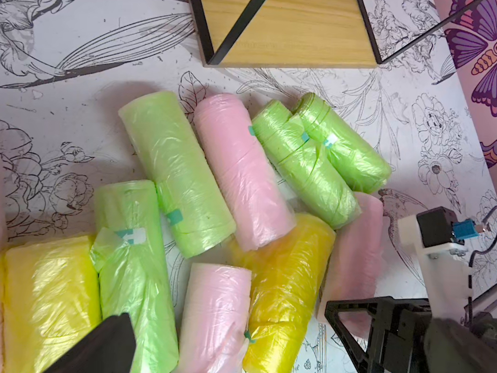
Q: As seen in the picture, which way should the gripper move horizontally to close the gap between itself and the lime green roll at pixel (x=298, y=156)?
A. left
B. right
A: B
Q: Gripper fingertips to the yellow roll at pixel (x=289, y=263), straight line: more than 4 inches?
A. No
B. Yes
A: B
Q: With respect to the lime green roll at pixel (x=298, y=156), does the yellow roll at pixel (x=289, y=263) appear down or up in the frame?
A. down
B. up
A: A
